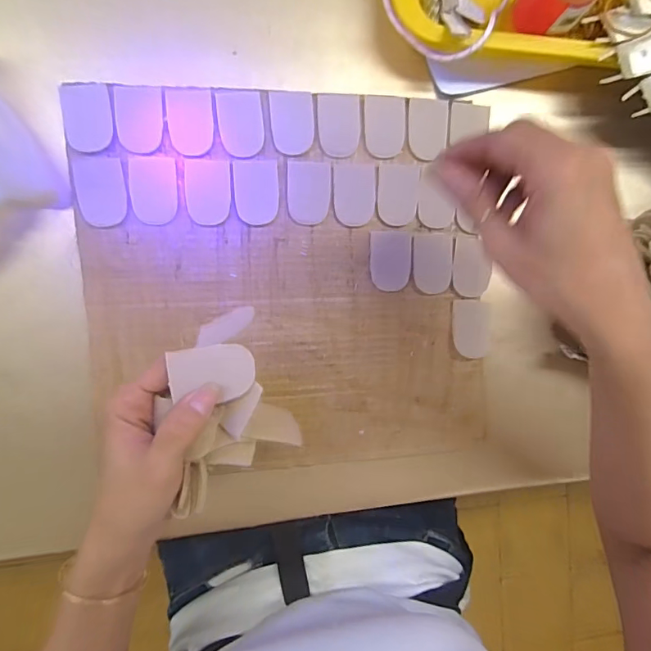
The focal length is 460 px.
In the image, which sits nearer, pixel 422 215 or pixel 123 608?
pixel 123 608

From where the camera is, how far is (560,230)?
21.5cm

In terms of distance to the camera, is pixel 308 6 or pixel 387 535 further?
pixel 387 535

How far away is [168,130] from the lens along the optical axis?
1.091 ft

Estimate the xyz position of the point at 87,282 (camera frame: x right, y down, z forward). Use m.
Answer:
(-0.173, -0.032, 0.335)

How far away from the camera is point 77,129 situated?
12.73 inches

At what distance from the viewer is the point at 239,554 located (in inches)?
16.56

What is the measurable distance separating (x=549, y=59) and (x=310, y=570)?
1.532 ft

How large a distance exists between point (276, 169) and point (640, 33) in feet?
0.969

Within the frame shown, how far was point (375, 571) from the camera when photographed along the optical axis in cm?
40.3

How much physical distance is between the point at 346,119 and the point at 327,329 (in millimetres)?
162

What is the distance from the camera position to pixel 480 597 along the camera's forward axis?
1211mm

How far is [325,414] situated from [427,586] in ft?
0.627

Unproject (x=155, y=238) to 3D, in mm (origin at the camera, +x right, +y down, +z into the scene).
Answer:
(-125, -64, 338)

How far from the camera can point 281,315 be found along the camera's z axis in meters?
0.355

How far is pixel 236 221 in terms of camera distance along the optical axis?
0.346m

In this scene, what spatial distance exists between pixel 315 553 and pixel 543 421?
229 millimetres

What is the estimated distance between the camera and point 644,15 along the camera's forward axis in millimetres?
340

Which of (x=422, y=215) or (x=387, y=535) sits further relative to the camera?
(x=387, y=535)

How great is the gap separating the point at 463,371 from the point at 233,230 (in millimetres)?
215

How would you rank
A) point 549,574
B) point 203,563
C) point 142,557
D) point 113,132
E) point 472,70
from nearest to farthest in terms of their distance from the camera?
point 142,557 → point 113,132 → point 472,70 → point 203,563 → point 549,574

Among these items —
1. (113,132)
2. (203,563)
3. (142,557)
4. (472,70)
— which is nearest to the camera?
(142,557)

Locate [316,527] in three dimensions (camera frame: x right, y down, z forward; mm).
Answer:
(-8, 185, 423)
